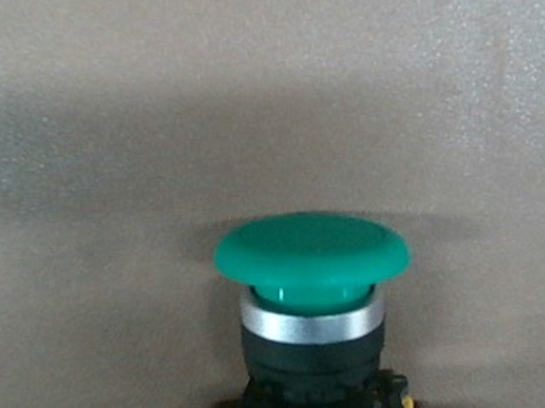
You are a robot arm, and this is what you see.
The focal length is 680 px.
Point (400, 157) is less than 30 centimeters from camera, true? Yes.
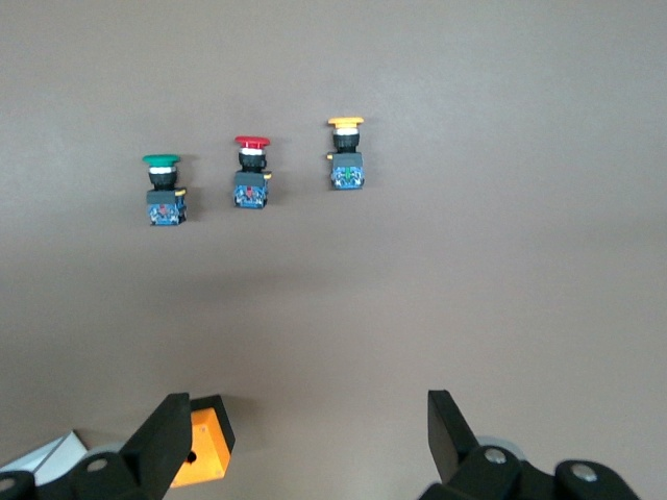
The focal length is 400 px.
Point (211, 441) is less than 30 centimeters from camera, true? No.
